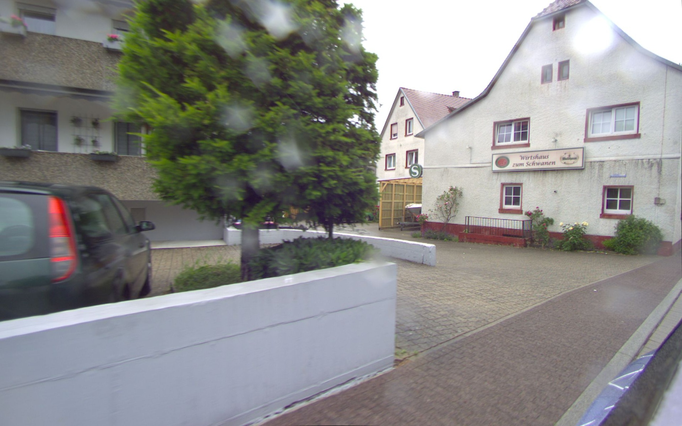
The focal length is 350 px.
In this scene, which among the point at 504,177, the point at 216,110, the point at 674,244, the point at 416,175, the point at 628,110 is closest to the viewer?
the point at 216,110

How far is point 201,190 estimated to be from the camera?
267 cm

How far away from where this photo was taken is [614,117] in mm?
13122

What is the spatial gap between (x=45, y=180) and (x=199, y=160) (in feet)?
28.8

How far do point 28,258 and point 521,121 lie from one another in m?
17.4

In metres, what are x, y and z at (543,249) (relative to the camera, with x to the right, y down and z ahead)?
(7.88, 1.47, 13.42)

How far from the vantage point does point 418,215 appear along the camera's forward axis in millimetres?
22816

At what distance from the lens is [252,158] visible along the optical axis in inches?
109

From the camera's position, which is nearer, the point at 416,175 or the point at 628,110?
the point at 628,110

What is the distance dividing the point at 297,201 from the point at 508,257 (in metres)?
9.64

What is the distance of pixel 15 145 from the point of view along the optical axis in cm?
972

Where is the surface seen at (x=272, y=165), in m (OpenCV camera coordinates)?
(-0.54, -0.35, 2.97)

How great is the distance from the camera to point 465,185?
1730 cm

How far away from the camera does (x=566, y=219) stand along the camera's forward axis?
14.1 metres

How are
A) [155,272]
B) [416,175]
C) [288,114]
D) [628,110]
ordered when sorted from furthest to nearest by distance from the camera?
[416,175] → [628,110] → [155,272] → [288,114]

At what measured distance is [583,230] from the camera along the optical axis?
13183mm

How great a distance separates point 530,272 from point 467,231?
348 inches

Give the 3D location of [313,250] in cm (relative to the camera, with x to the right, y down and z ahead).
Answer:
(-60, 107, 945)

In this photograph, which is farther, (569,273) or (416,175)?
(416,175)

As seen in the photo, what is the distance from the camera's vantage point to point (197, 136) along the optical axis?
291 centimetres

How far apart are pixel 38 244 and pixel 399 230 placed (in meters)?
20.7

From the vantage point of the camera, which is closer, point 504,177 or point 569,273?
point 569,273

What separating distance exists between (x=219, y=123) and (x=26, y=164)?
879 cm
